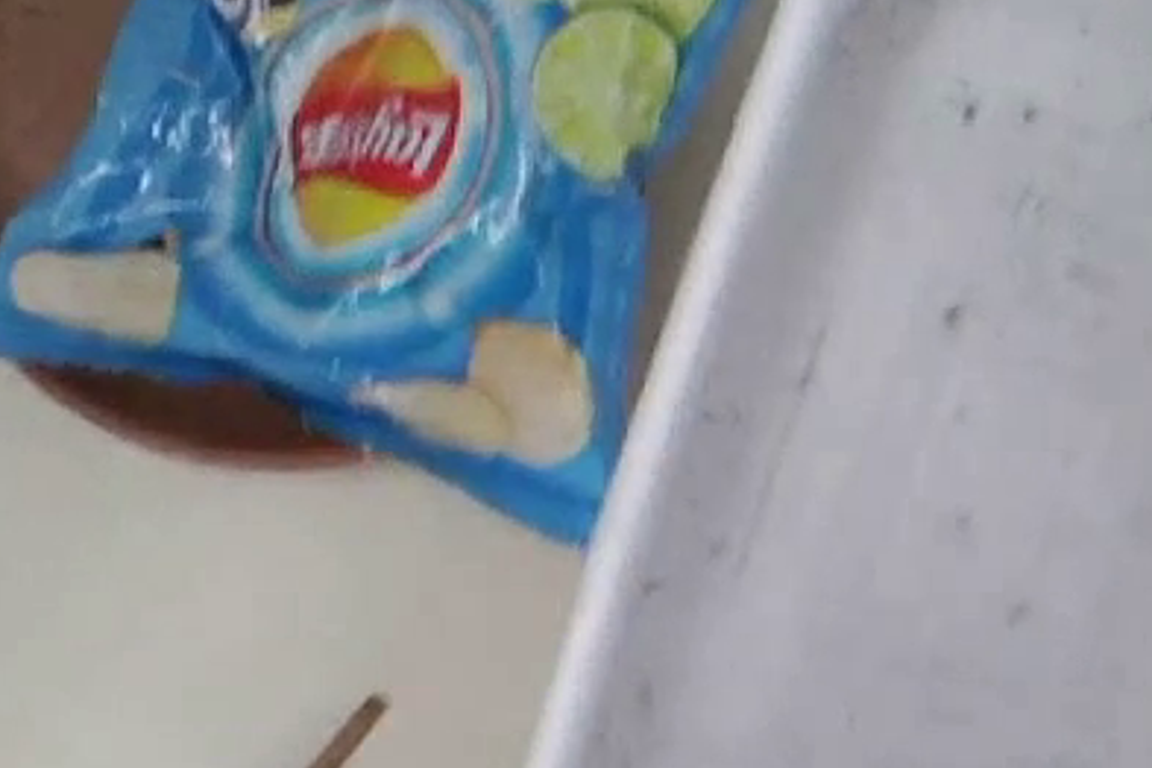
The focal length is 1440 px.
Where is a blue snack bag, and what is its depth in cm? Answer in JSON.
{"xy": [347, 189], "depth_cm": 24.5}
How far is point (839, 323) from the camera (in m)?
0.289
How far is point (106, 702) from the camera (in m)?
0.308
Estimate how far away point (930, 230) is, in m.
0.286
